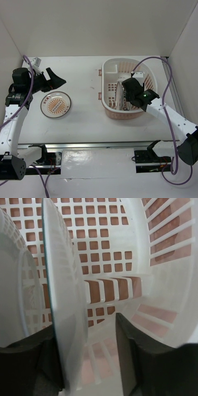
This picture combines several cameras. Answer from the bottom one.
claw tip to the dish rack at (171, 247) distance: 164 mm
